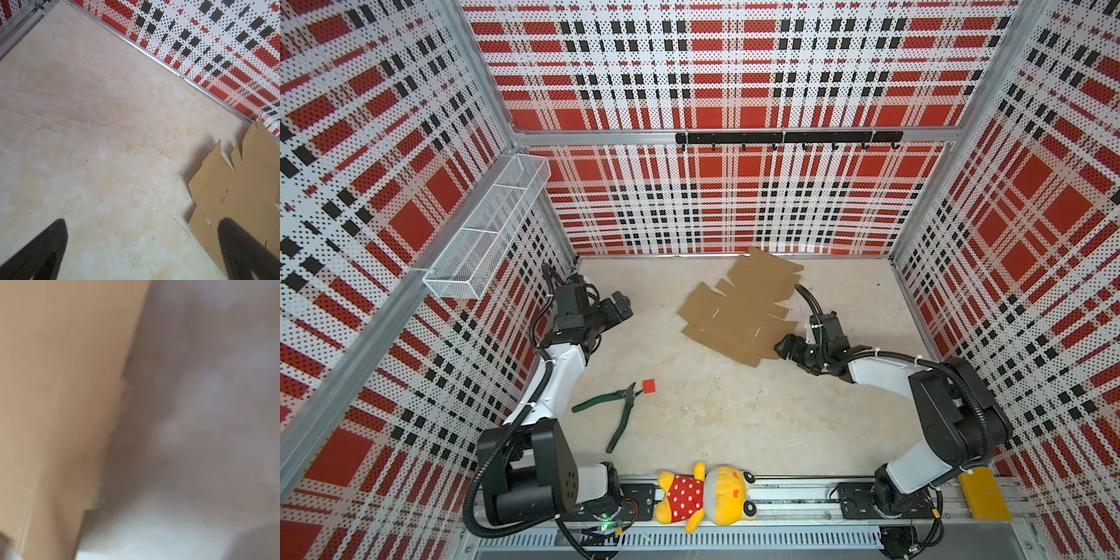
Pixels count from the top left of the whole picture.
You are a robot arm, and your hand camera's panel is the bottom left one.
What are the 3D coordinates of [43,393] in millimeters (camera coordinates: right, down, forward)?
(-45, -11, 132)

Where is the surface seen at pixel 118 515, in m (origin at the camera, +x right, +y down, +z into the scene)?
(-0.009, 0.036, 0.121)

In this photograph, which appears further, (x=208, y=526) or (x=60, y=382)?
(x=60, y=382)

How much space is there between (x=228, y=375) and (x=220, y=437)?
19 mm

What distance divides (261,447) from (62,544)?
0.09 meters

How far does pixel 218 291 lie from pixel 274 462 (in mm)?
53

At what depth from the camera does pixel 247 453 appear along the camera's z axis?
0.336 ft

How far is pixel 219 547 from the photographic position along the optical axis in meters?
0.11

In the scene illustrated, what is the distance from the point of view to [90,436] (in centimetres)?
12.4

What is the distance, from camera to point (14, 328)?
138 mm

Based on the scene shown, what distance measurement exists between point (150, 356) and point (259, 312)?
36 millimetres

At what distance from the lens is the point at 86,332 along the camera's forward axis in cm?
12.2

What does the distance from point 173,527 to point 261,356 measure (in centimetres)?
6.1

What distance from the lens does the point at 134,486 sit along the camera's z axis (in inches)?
4.65

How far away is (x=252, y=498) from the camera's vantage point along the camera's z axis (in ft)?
0.34

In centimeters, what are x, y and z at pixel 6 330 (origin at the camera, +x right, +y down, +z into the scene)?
(-6.6, -4.2, 14.0)

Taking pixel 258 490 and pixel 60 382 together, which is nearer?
pixel 258 490

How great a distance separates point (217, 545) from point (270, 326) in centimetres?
6.7

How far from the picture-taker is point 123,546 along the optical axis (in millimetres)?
121

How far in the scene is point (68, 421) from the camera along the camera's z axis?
12.7cm
